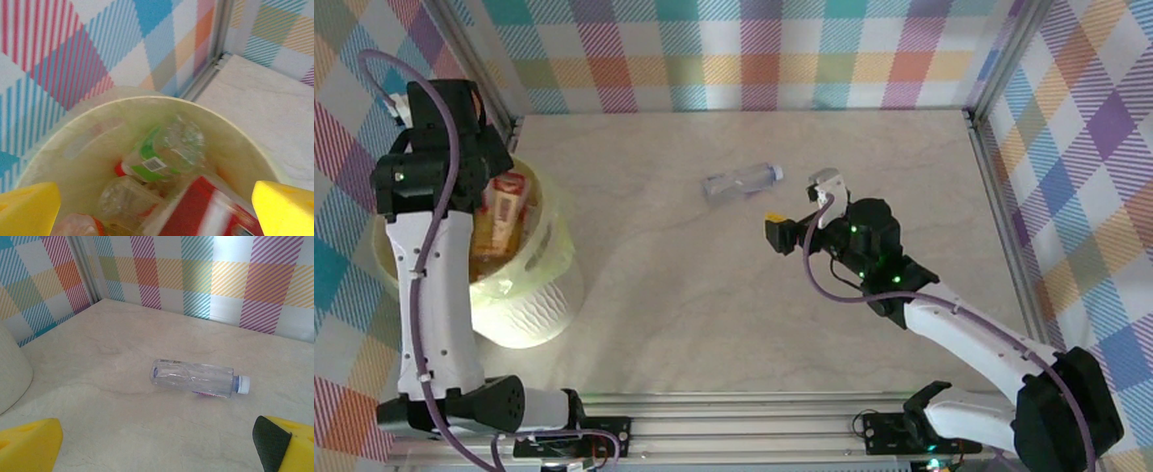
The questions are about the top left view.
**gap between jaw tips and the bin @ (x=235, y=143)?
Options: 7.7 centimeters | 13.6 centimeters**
13.6 centimeters

